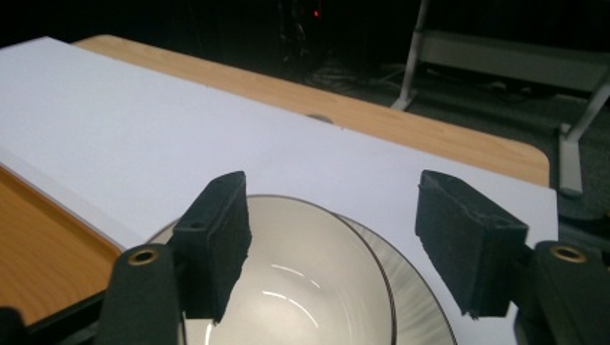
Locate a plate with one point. (423, 309)
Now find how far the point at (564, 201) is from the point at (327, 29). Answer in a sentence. The Euclidean distance from the point at (327, 29) to the point at (564, 201) measures 151.4 centimeters.
